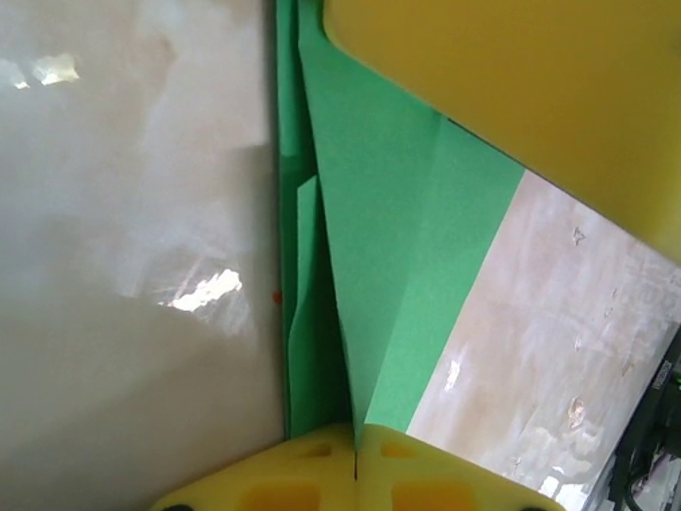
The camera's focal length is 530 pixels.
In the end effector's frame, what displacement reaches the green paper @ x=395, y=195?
6 millimetres right / 45 millimetres up / 8 millimetres forward
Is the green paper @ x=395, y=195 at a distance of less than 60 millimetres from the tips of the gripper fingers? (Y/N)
Y
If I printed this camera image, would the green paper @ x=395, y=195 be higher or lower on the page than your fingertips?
higher
